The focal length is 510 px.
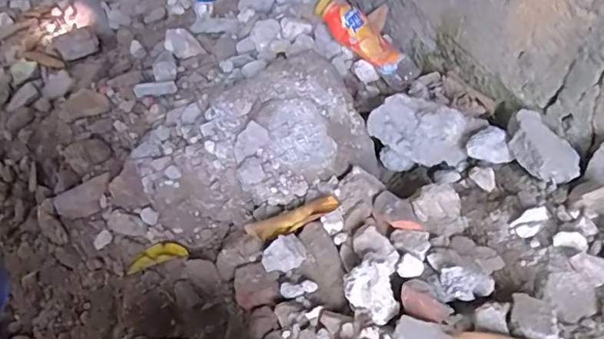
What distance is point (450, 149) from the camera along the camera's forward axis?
69.3 centimetres

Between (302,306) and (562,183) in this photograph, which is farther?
(562,183)

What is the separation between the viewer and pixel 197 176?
66.2cm

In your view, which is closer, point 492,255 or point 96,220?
point 492,255

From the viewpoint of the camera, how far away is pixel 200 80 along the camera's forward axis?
787mm

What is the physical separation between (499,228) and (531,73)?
0.206m

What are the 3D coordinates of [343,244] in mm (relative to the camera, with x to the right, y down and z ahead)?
(47, 85, 581)

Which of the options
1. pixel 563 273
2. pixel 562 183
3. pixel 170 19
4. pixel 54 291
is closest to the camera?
pixel 563 273

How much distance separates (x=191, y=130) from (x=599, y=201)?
50.5 centimetres

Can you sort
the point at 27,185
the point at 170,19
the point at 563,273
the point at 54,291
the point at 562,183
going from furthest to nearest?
the point at 170,19, the point at 27,185, the point at 54,291, the point at 562,183, the point at 563,273

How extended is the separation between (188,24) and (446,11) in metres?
0.435

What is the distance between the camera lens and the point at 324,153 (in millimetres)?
638

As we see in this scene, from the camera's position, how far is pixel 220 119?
0.680 m

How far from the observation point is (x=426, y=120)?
26.36 inches

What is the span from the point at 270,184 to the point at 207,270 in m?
0.139

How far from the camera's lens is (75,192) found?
0.713 metres

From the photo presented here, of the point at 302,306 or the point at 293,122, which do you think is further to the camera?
the point at 293,122

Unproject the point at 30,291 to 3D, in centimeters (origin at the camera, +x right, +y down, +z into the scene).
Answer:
(-36.8, 16.6, 69.4)

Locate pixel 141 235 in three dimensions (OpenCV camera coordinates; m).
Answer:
(-0.211, 0.086, 0.675)

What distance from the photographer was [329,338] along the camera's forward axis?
1.683 feet

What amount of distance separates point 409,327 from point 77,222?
469mm

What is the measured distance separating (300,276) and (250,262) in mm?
62

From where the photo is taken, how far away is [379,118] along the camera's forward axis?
674mm
